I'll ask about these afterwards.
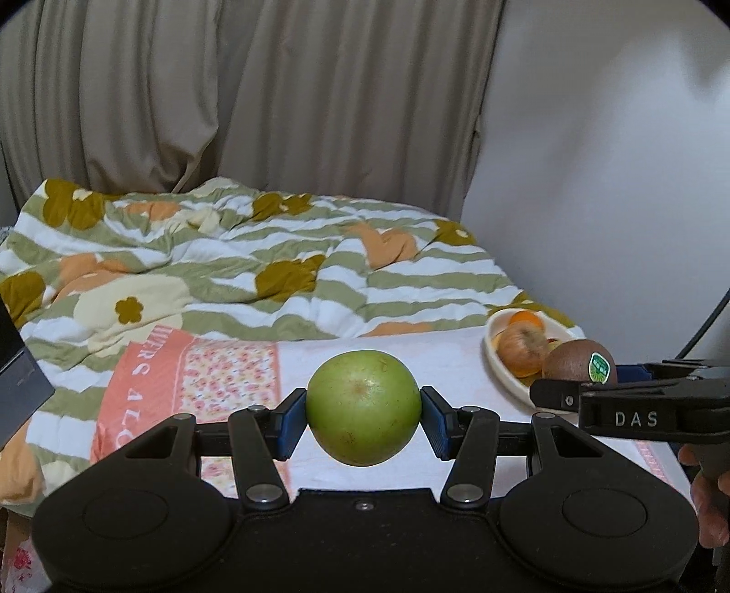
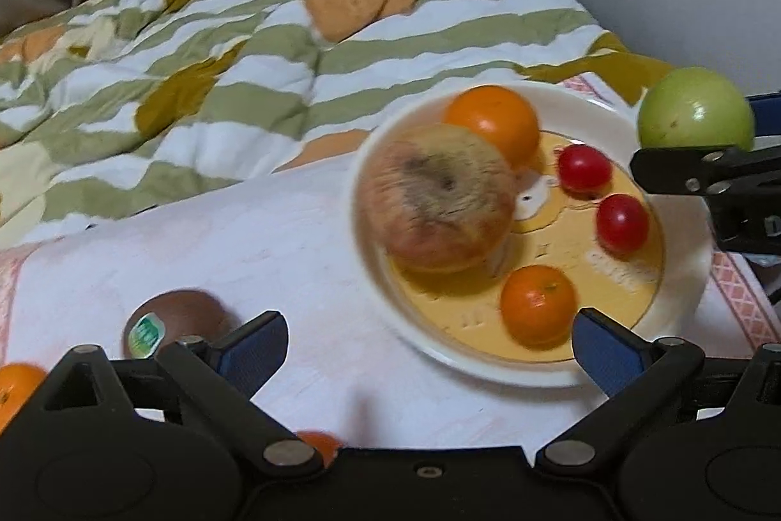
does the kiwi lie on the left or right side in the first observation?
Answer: right
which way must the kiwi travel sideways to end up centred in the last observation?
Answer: right
